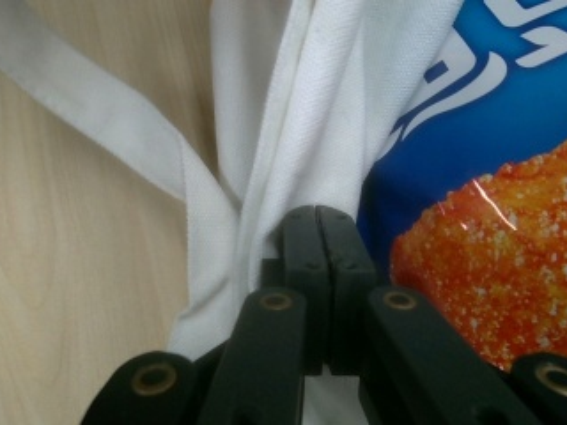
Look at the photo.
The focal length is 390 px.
Pixel (512,163) is how far from the camera in inches? No need to be exact.

4 in

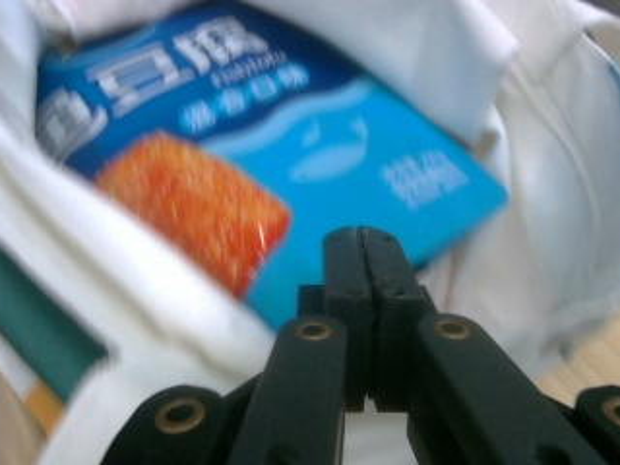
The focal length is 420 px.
Pixel (419,433) is how far from the camera in inches? No need to be exact.

3 in

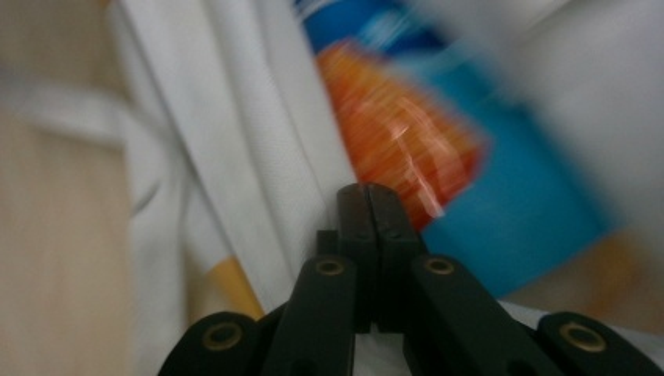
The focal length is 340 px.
Pixel (367,204) is how far from the camera in inches? No need to be exact.

4 in

